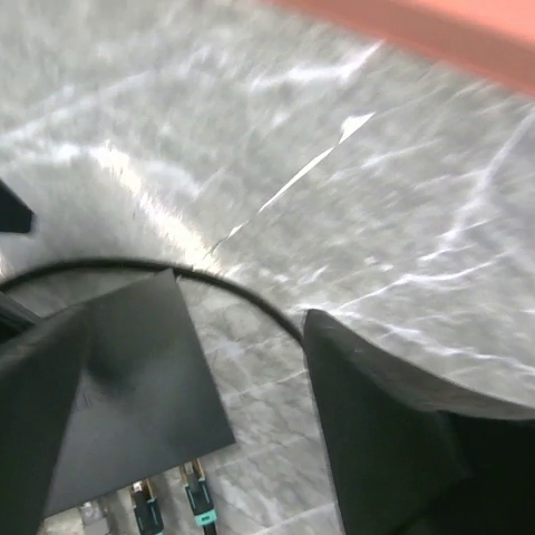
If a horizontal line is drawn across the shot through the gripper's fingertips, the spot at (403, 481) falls below it.
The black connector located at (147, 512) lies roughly 14 cm from the fingertips.
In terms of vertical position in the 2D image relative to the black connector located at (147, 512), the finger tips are further up.
